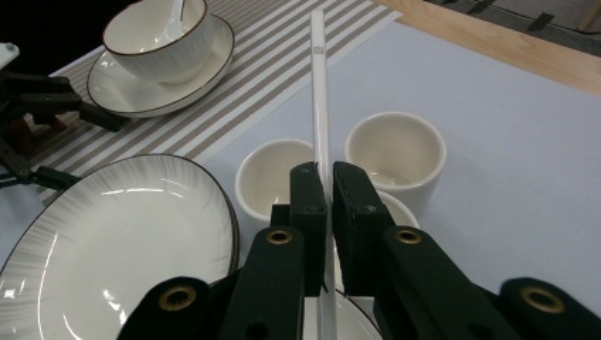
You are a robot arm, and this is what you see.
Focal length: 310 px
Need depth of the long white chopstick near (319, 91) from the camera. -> 12.3cm
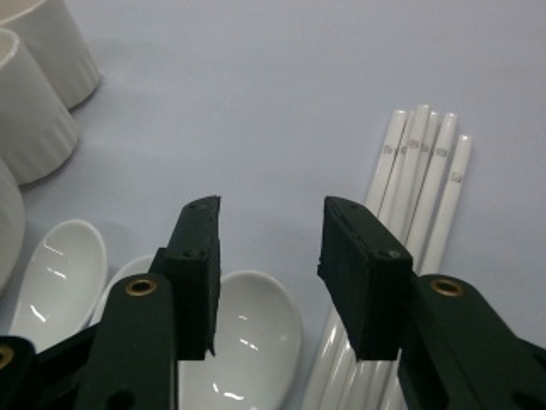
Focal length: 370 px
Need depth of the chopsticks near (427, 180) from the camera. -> 18.1cm
